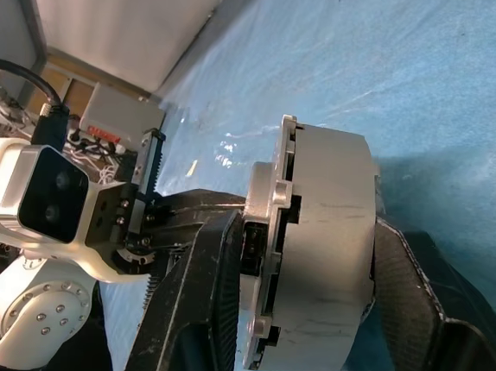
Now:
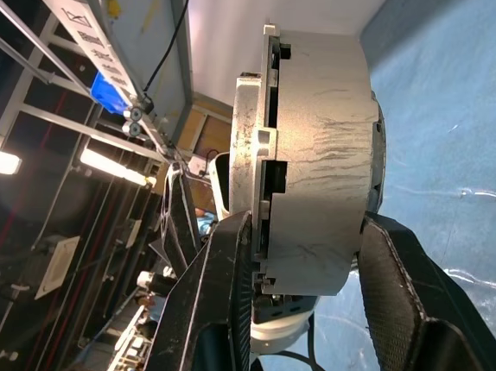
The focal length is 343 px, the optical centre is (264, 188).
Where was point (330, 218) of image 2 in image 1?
moved
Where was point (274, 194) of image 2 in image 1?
moved
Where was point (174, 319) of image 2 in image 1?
on the gripper
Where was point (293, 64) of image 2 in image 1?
moved
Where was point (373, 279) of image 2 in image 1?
on the gripper
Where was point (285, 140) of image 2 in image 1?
moved
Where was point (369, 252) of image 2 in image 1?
on the gripper
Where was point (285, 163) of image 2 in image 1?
moved
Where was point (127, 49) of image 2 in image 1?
out of view
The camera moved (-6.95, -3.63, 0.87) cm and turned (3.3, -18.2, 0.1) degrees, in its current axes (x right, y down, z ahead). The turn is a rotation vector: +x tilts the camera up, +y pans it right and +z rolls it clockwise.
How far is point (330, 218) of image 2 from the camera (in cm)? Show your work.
Same point in image 1: it moved, so can't triangulate
Depth by eye ≈ 9.0 cm
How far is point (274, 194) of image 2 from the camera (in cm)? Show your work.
Same point in image 1: it moved, so can't triangulate
Depth by eye ≈ 8.9 cm
